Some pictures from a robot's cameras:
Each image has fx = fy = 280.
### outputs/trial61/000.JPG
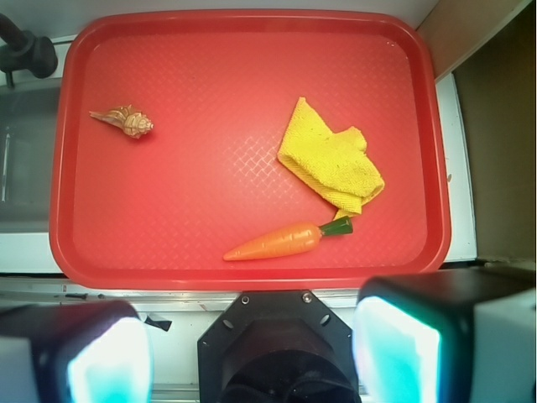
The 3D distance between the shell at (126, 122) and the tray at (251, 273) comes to 19.4 cm.
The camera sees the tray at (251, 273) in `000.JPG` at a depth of 27.8 cm.
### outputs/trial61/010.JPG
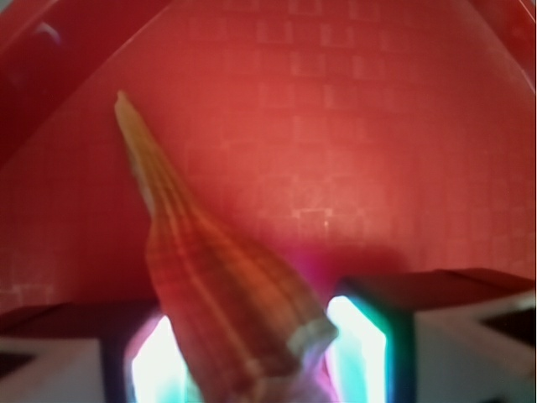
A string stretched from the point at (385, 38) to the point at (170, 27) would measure 6.3 cm.
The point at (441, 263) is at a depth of 8.2 cm.
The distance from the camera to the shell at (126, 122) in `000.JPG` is 26.7 cm.
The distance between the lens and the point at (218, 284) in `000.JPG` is 27.2 cm.
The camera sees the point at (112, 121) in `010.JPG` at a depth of 7.2 cm.
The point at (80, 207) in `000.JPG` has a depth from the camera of 28.7 cm.
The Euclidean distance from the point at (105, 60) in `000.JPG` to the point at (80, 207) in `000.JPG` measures 16.9 cm.
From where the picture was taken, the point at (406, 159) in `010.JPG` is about 8.1 cm away.
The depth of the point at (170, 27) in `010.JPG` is 7.4 cm.
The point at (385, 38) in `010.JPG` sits 8.0 cm from the camera.
